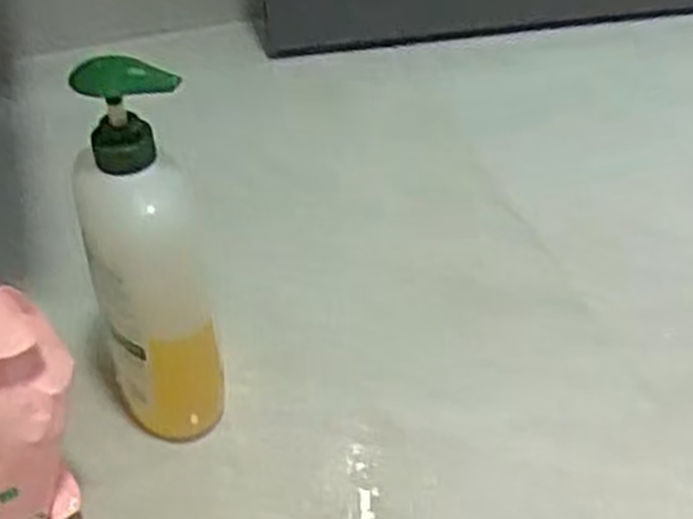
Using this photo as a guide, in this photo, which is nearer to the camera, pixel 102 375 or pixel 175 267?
pixel 175 267

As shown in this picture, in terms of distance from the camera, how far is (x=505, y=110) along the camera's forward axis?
123.9cm

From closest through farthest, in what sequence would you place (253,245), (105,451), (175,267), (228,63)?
(175,267) < (105,451) < (253,245) < (228,63)

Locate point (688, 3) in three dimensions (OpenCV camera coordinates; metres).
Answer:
(0.381, -0.286, 1.104)

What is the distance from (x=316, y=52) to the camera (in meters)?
1.094

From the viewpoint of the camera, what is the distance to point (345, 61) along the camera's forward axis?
1100mm

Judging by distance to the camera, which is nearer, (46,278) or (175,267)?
(175,267)

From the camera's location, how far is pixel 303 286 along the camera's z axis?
2.582 ft

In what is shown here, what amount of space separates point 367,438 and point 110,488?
17.4 centimetres

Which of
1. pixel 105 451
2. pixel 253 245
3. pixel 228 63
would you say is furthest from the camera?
pixel 228 63

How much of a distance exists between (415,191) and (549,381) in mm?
244

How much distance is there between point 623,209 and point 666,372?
16.5cm

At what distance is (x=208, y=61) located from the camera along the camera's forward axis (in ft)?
3.717

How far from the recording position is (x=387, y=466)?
667 mm

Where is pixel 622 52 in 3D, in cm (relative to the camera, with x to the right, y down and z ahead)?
(31.8, -23.9, 114.3)

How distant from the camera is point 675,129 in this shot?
956 mm

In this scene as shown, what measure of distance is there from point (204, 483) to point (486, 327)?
0.808ft

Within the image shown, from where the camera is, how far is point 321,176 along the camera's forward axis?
89.8 centimetres

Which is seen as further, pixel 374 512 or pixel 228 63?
pixel 228 63

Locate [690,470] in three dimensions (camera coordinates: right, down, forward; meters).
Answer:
(0.231, 0.142, 0.663)

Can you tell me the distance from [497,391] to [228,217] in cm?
27.2

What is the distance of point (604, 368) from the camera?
0.730 metres

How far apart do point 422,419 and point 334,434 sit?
0.207 ft
